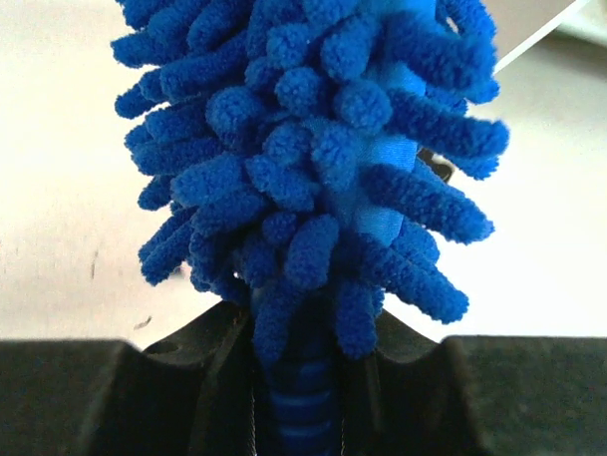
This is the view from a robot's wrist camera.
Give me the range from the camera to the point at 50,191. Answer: About 10.3 inches from the camera.
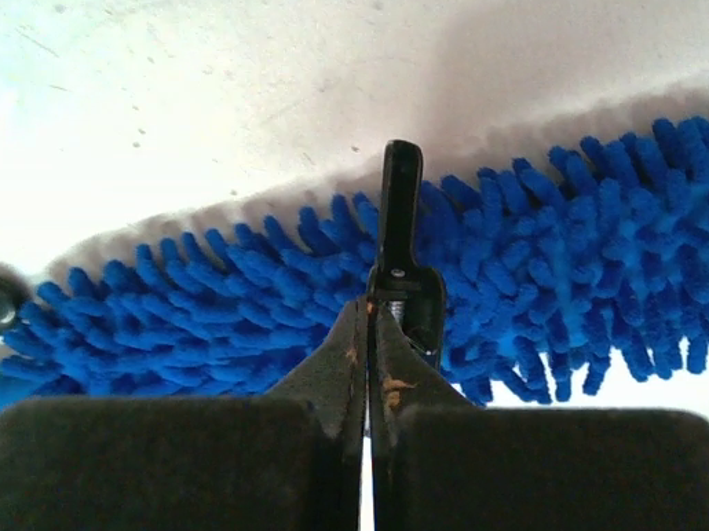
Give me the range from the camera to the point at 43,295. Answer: About 9.2 inches from the camera.
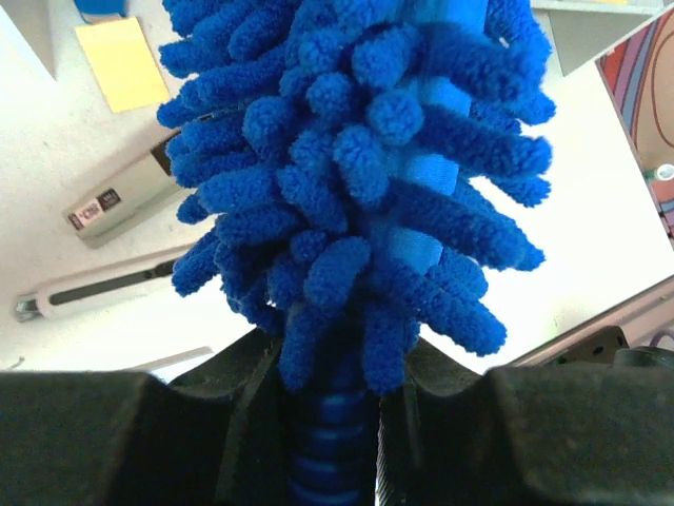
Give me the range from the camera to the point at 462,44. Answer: About 2.8 inches from the camera.
